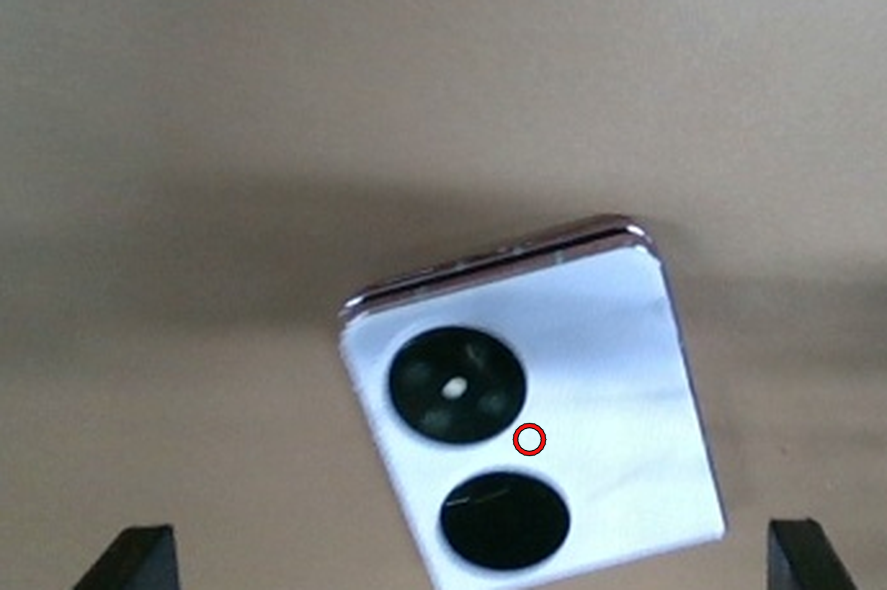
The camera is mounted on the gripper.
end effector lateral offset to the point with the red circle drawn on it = Right 9 mm.
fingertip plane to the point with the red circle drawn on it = 68 mm.
